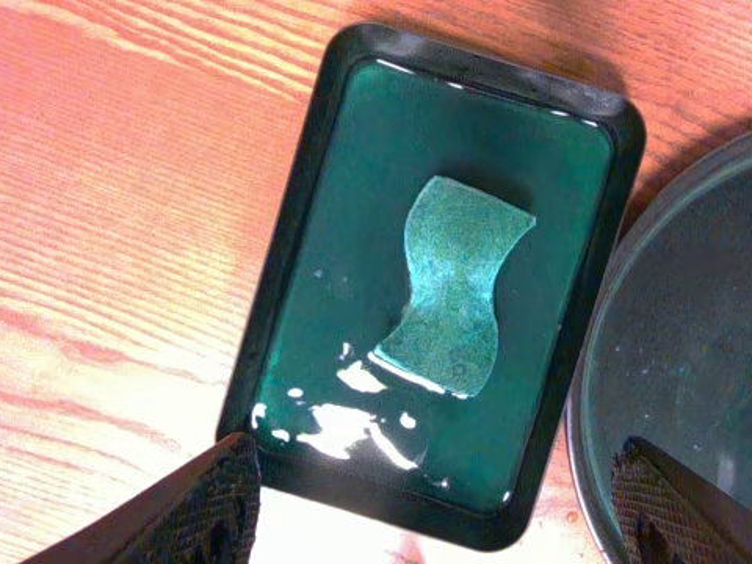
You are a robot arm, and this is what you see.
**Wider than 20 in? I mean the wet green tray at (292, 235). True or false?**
False.

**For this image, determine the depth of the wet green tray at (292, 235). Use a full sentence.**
The distance between the lens and the wet green tray at (292, 235) is 31.1 cm.

